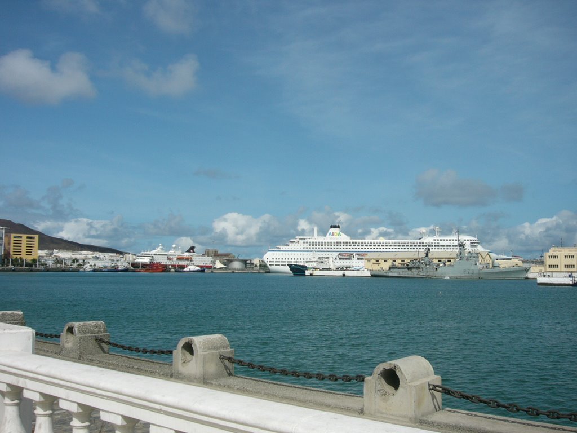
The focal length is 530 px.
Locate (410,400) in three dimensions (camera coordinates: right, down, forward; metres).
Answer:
(1.03, 1.56, 4.52)

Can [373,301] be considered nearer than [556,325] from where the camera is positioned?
No

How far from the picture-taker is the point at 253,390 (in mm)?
5711

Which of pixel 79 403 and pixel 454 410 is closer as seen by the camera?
pixel 79 403

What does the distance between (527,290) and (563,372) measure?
193 feet

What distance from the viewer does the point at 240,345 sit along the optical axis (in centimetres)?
2133

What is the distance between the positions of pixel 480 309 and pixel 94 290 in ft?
153

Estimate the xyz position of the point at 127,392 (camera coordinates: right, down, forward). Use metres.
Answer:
(-0.89, 0.97, 2.93)

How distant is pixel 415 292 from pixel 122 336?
1824 inches

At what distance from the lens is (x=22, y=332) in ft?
14.0

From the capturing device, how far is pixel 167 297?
174ft

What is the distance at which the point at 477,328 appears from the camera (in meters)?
27.5

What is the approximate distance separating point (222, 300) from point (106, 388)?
4576 cm

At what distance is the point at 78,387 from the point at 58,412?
3.05m

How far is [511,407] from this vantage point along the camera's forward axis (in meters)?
4.71

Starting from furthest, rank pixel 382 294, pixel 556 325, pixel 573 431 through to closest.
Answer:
1. pixel 382 294
2. pixel 556 325
3. pixel 573 431

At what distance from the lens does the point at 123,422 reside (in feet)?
10.0

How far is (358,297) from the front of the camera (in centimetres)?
5225

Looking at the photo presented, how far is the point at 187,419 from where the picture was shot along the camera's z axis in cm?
275

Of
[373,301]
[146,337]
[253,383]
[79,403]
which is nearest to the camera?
[79,403]

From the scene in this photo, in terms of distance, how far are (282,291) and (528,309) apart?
30862 mm

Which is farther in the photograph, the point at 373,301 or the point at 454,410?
the point at 373,301

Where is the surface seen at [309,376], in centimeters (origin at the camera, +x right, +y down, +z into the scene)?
(23, 179, 598)
